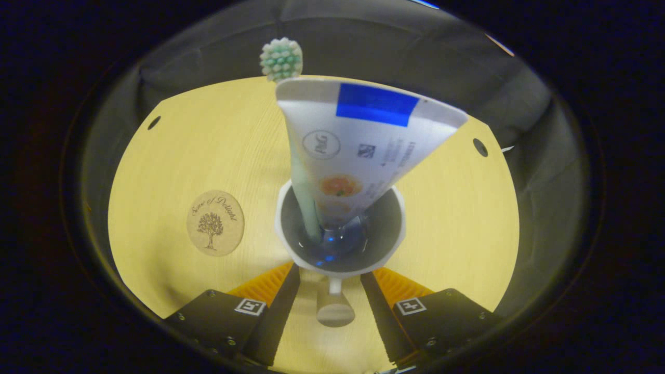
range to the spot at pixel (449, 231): 18.6 centimeters
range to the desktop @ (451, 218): 19.3 centimeters
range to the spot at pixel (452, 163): 22.8 centimeters
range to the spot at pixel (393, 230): 9.9 centimeters
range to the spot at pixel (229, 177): 18.6 centimeters
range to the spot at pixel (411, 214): 19.1 centimeters
